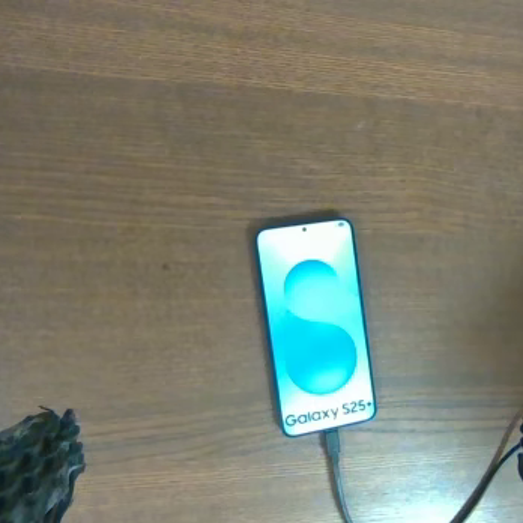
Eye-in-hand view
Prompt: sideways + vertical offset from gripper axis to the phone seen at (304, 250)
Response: In the gripper's frame, pointing the fingers straight at the phone seen at (304, 250) calls for a shift of 0.004 m to the left and 0.073 m down.

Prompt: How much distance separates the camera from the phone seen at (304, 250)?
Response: The camera is 0.363 m from the phone seen at (304, 250).

